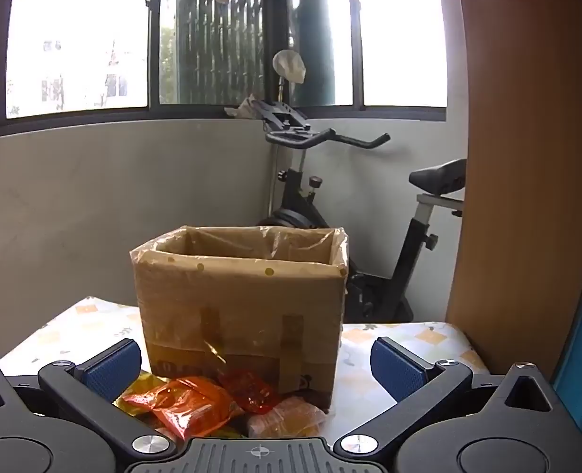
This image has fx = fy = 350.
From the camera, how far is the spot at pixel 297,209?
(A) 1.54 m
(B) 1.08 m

A

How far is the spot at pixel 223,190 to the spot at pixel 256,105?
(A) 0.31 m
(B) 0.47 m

B

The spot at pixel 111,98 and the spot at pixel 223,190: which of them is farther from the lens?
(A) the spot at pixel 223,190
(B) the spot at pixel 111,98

A

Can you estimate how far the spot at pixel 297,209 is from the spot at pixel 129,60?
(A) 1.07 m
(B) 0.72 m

A

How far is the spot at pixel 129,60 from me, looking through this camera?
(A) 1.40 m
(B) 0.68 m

A

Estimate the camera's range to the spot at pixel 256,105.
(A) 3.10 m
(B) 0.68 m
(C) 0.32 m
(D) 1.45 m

D

